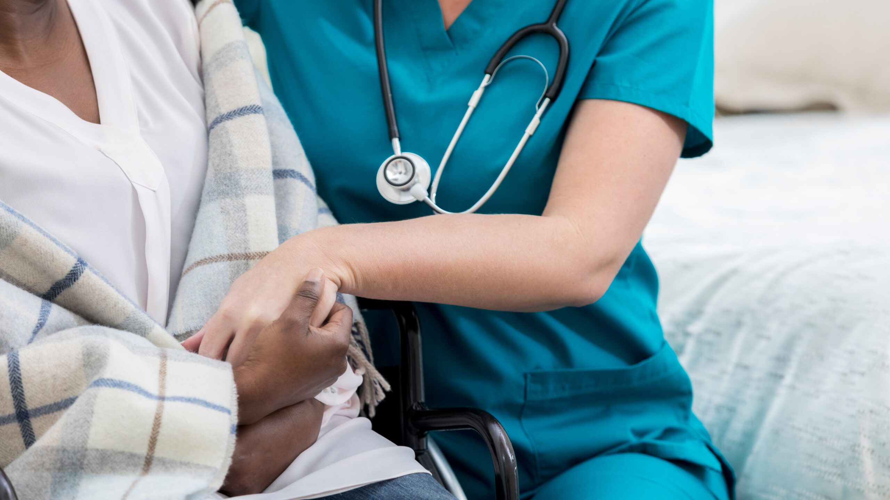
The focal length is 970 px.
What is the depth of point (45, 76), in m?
0.72
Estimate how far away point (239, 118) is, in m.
0.77
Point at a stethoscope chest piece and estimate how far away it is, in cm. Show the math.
Position in the image: (402, 177)
Endpoints: (380, 193), (425, 161)
Size in the image = sqrt((425 - 380)**2 + (193 - 161)**2) = 55 px
True size ~ 4.6 cm
Distance from the camera = focal length * true size / size in the image = 970 * 4.6 / 55 = 81.1 cm
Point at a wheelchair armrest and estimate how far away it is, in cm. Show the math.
Position in the image: (442, 417)
Endpoints: (361, 298), (515, 499)
Size in the image = sqrt((515 - 361)**2 + (499 - 298)**2) = 253 px
True size ~ 20.8 cm
Distance from the camera = focal length * true size / size in the image = 970 * 20.8 / 253 = 79.7 cm
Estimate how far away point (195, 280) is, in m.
0.72
